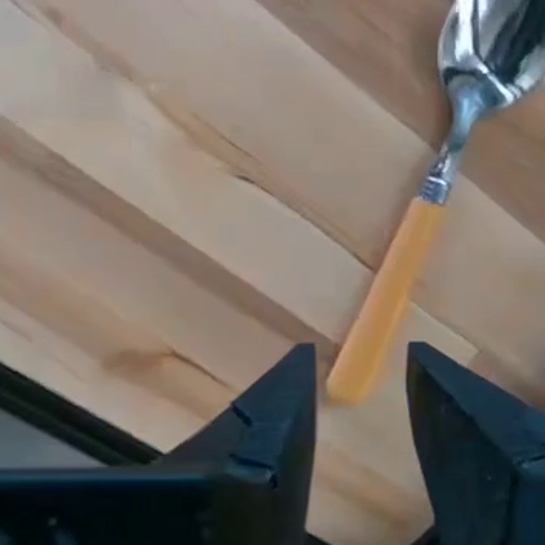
> remaining fingertip advance to the spoon at (502, 36)? Give it in centimeters.
Approx. 9.8 cm.
> How far is the spoon at (502, 36) displaced sideways from the gripper fingers? Give it in centimeters.
5.4 cm to the right.
> The tan handle at (360, 366): still ahead of the fingertips after they advance 16 cm in the direction they face? Yes or no?
No.
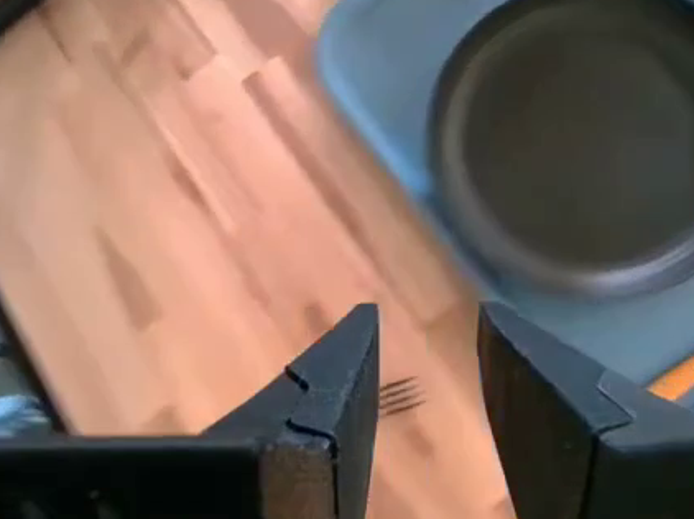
> remaining fingertip advance to the fork at (400, 393)? Give it in centimeters.
Approx. 26.8 cm.
> How far is the deeper orange handle at (681, 378) displaced sideways from the gripper fingers? Give it in centimeters.
20.9 cm to the right.
> The deeper orange handle at (681, 378): still ahead of the fingertips after they advance 30 cm in the direction they face? Yes or no?
No.
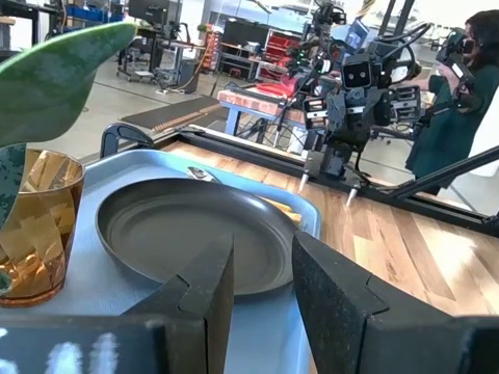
> remaining fingertip advance to the cup at (29, 249)? Give it in centimeters.
Approx. 12.7 cm.
> How far is the cup at (29, 249) displaced sideways from the gripper fingers? Give it in centimeters.
16.8 cm to the left.
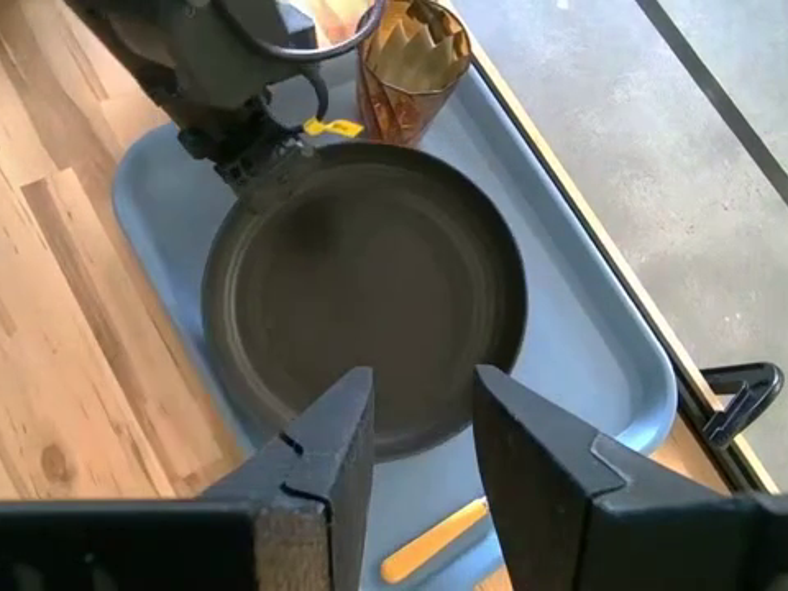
> remaining fingertip advance to the tray at (591, 361)? Give it in centimeters.
Approx. 33.6 cm.
> How far is the tray at (591, 361) displaced sideways from the gripper fingers? Give it in centimeters.
18.3 cm to the right.
